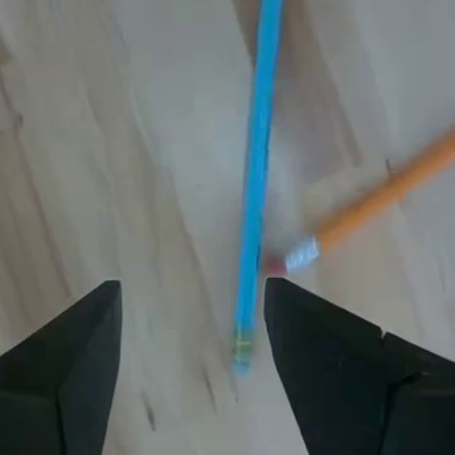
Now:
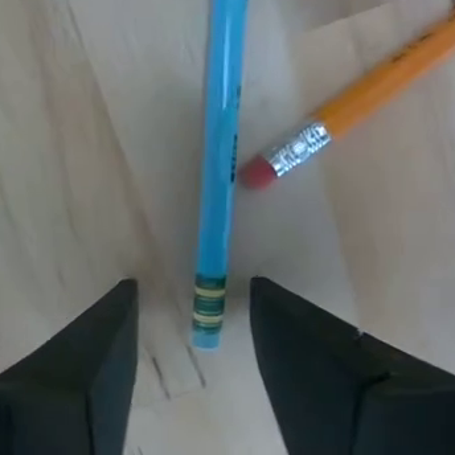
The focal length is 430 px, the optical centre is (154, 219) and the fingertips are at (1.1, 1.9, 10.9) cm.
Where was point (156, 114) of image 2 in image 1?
[214, 231]
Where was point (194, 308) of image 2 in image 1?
[234, 352]
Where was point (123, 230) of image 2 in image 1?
[194, 302]
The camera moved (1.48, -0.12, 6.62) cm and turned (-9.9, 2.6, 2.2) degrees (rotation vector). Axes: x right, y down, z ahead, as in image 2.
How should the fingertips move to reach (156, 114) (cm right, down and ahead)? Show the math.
Same point in image 1: (214, 231)
Lens distortion: small
With the camera's turn undone = (214, 231) rotated by (9.9, -2.6, -2.2) degrees = (194, 154)
Disparity in y = 154 - 114 = 40 px
Pixels from centre = 154 - 219 = -65 px
Depth = (focal length * move down - pixels from centre * move ahead) / disparity = (430 * (-0.12) - (-65) * 6.62) / 40 = (-51.6 - (-430.3)) / 40 = 378.7 / 40 = 9.5 cm
Right of the camera = (x - centre x) * depth / focal length = (156 - 154) * 9.5 / 430 = 0.0 cm
Down from the camera = (y - centre y) * depth / focal length = (114 - 219) * 9.5 / 430 = -2.3 cm
From the fingertips = (right, down, depth) - fingertips = (0.0, -2.3, 9.5) - (1.1, 1.9, 10.9) = (-1.1, -4.2, -1.4) cm
Is that point where the fingertips would close? no
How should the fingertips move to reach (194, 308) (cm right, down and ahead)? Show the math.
Same point in image 1: (234, 352)
Lens distortion: small
With the camera's turn undone = (234, 352) rotated by (9.9, -2.6, -2.2) degrees = (215, 271)
Disparity in y = 271 - 308 = -37 px
Pixels from centre = 271 - 219 = 52 px
Depth = (focal length * move down - pixels from centre * move ahead) / disparity = (430 * (-0.12) - 52 * 6.62) / (-37) = (-51.6 - 344.24) / (-37) = -395.84 / (-37) = 10.7 cm
Right of the camera = (x - centre x) * depth / focal length = (194 - 154) * 10.7 / 430 = 1.0 cm
Down from the camera = (y - centre y) * depth / focal length = (308 - 219) * 10.7 / 430 = 2.2 cm
From the fingertips = (right, down, depth) - fingertips = (1.0, 2.2, 10.7) - (1.1, 1.9, 10.9) = (-0.1, 0.3, -0.2) cm
Is that point where the fingertips would close? yes
